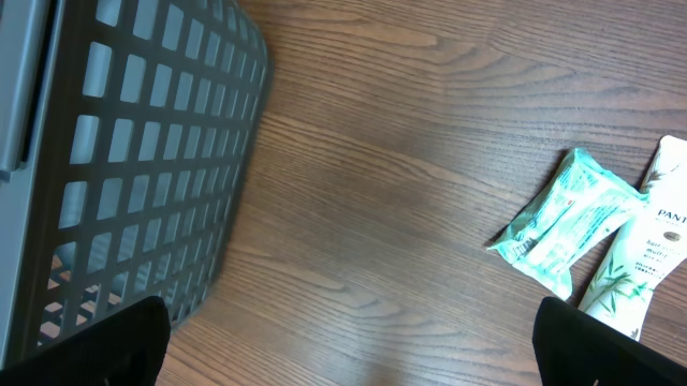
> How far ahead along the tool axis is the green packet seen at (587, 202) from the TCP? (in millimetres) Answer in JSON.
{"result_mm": 201}
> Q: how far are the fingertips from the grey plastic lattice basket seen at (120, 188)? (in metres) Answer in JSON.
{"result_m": 0.185}
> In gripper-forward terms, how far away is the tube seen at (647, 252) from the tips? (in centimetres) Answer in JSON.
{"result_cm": 16.9}
